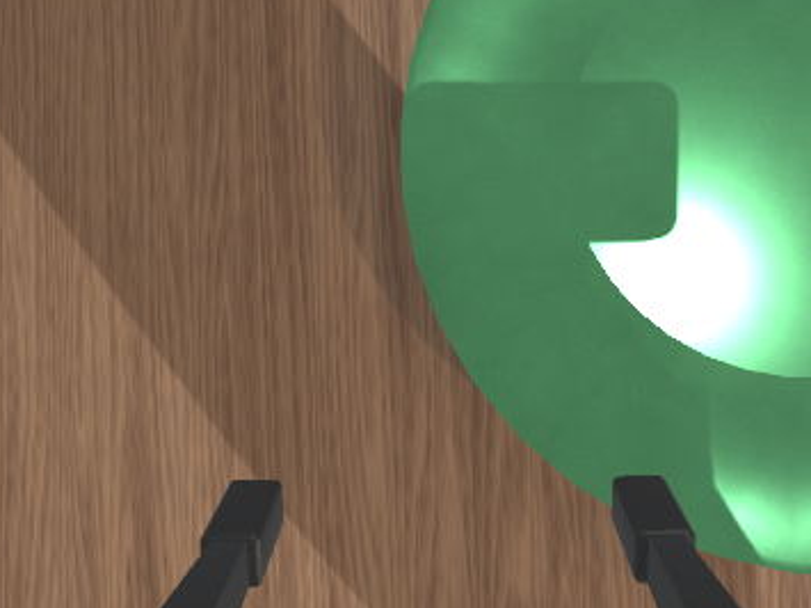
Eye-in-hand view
### Check: the plate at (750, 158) lies to the left of the end effector?
A. Yes
B. No
B

### The plate - up or down from the gripper axis in the wrist image?
A. up
B. down
A

### what in-plane offset gets the end effector aligned with the surface at (458, 92) in the wrist cam view
A. right: 0 cm, down: 6 cm
B. right: 0 cm, up: 6 cm
B

### How much distance separates the camera from the plate?
A. 32 cm
B. 21 cm
B

